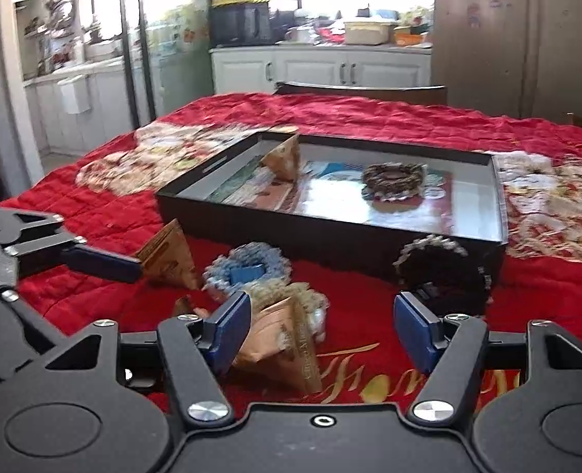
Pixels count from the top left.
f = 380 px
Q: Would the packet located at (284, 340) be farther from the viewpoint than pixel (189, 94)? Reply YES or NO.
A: NO.
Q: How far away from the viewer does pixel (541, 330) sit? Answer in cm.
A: Estimated at 7.7 cm.
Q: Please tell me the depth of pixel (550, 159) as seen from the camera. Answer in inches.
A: It's 18.3 in away.
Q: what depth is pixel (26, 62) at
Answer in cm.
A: Close to 304.5 cm.
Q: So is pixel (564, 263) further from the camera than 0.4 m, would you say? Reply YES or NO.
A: NO.
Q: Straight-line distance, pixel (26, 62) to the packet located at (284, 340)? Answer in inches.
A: Approximately 173.9 in.
